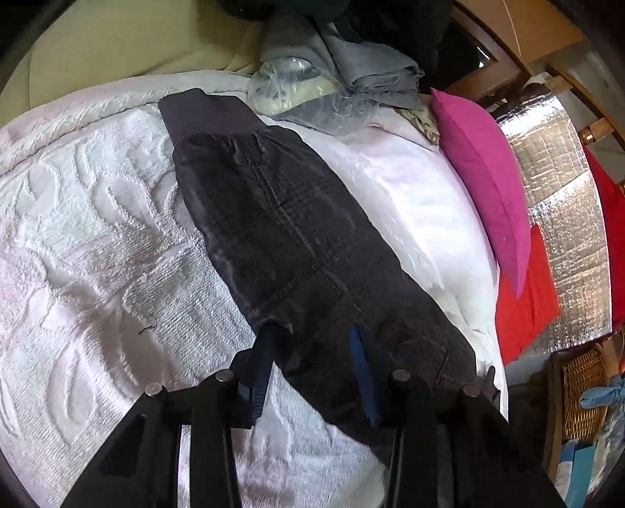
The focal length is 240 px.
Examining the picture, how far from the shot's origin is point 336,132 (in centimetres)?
28.1

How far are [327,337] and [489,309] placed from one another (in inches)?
16.34

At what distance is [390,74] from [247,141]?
22.0cm

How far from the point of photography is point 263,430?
0.343ft

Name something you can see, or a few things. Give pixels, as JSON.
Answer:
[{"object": "ribbed band", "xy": [207, 113]}]

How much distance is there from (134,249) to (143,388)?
7.1cm

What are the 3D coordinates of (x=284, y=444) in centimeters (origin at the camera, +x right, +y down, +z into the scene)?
(-1.5, 9.7, 10.7)

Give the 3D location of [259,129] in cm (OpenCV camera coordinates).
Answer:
(-4.0, -10.7, 15.9)

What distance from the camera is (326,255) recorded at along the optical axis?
151mm

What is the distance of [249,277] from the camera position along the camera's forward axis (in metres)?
0.121

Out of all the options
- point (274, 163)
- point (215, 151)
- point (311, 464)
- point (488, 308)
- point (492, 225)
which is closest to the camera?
point (311, 464)

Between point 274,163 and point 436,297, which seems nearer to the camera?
point 274,163

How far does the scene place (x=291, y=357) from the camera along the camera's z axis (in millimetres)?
119

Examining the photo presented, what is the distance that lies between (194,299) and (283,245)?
5.8 cm

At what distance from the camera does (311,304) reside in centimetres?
13.1

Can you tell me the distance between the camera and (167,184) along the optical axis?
0.125 m

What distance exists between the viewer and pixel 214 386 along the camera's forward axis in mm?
67
